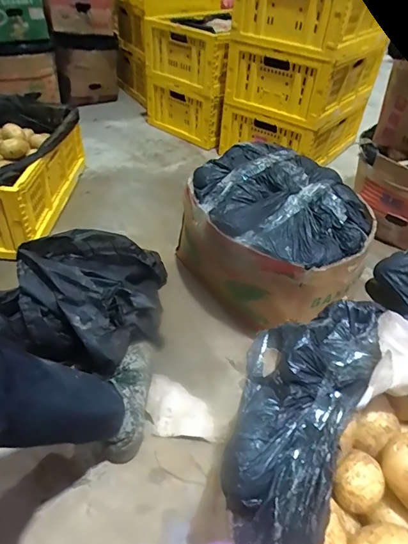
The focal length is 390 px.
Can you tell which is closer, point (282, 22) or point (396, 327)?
point (396, 327)

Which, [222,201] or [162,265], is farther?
[162,265]

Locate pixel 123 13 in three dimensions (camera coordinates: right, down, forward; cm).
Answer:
(-38.4, -122.9, 184.8)

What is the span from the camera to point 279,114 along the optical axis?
4.688 feet

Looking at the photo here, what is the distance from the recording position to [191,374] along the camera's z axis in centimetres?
82.0

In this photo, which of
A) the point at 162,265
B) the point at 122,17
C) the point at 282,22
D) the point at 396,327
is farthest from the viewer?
the point at 122,17

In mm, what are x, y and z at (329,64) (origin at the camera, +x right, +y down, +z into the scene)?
(400, -664, 1244)

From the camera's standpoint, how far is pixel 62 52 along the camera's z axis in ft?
5.194

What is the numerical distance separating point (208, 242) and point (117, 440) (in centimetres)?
44.5

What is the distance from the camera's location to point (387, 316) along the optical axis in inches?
18.32

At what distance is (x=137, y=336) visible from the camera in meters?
0.838

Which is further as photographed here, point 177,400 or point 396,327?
point 177,400

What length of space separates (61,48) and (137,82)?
46.8cm

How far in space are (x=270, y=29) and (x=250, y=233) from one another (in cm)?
91.3

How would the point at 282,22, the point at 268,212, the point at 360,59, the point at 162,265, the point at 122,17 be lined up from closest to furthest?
the point at 268,212 < the point at 162,265 < the point at 282,22 < the point at 360,59 < the point at 122,17

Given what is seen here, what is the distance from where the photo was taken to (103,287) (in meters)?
0.846

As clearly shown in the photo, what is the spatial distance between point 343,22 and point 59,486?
4.710 ft

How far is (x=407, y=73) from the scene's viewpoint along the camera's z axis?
3.383 feet

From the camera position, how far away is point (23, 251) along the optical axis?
77.4cm

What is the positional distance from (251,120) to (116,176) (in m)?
0.573

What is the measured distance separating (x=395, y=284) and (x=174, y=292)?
568mm

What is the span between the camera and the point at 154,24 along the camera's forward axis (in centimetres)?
153.1

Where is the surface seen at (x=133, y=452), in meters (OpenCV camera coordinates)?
(-0.125, 0.323, 0.694)
